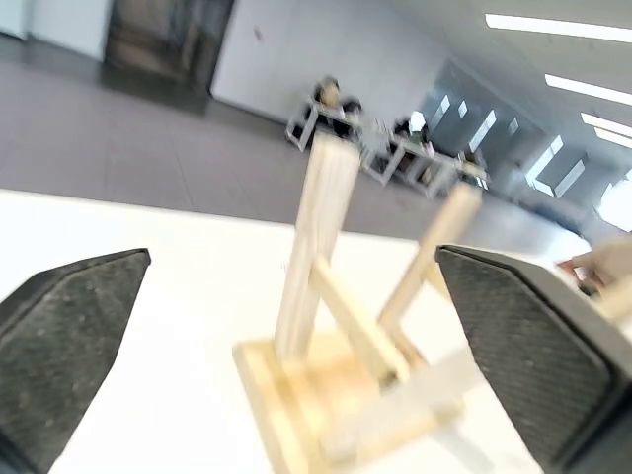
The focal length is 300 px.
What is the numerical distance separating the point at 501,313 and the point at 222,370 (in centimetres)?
26.8

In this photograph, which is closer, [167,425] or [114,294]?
[114,294]

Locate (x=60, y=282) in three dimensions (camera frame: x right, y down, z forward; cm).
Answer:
(-5.3, 0.7, 6.3)

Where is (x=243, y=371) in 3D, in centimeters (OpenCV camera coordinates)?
(-6.7, 11.5, 28.4)

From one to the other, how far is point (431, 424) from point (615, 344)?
31.9cm

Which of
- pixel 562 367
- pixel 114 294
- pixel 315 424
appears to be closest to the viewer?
pixel 562 367

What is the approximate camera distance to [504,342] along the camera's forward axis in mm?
67

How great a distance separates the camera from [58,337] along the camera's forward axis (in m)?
0.062

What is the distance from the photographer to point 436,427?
0.317 metres

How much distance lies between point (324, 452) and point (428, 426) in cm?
12.4

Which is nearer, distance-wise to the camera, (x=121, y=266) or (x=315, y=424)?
(x=121, y=266)

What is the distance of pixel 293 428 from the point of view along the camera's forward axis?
0.833ft

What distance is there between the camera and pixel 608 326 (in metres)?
0.051

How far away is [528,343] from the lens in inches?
2.34

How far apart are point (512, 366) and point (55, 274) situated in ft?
0.327

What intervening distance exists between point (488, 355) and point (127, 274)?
0.318 feet

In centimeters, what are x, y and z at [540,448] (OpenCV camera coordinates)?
(4.2, 3.7, 5.5)

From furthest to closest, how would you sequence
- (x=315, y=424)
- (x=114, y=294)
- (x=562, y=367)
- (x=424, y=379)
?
(x=315, y=424)
(x=424, y=379)
(x=114, y=294)
(x=562, y=367)

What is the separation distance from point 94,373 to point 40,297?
2.6 cm

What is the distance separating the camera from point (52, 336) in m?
0.061

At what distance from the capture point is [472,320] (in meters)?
0.078

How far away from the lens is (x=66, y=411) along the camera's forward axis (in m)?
0.063

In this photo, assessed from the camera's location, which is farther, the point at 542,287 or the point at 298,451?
the point at 298,451
